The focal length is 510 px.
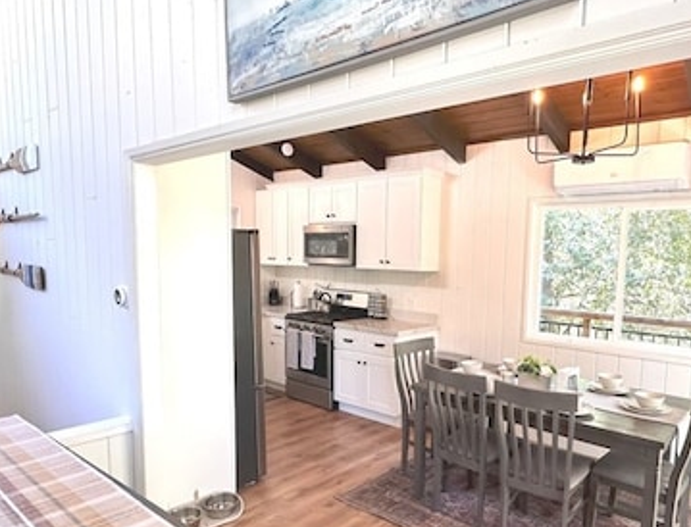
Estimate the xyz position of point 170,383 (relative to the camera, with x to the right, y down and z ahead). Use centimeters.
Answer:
(-97, 70, 297)

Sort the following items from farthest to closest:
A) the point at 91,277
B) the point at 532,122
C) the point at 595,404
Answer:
1. the point at 532,122
2. the point at 91,277
3. the point at 595,404

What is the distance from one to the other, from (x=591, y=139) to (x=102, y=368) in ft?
12.3

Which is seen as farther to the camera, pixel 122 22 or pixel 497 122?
pixel 497 122

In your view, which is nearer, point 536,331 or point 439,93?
point 439,93

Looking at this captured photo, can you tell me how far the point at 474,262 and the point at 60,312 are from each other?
126 inches

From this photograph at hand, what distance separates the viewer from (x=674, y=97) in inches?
124

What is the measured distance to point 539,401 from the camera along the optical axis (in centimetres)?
232

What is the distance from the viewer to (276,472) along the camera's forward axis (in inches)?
144

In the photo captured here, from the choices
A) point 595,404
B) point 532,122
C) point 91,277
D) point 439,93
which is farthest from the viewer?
point 532,122

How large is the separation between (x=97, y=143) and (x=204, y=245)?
785 millimetres

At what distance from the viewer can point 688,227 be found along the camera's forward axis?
3329 millimetres

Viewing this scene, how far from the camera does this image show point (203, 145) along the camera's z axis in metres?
2.30

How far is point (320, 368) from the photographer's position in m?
5.19

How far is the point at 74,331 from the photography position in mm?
3475

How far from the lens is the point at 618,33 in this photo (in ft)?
3.32

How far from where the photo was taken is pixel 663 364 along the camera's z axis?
3.31m

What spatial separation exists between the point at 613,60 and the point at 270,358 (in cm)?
527

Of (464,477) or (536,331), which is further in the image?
(536,331)

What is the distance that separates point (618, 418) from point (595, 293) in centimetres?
159

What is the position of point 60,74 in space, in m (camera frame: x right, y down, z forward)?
(-1.69, -1.12, 3.46)

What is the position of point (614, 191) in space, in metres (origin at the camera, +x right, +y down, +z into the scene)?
(2.00, -0.52, 3.54)

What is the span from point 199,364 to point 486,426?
5.61 feet
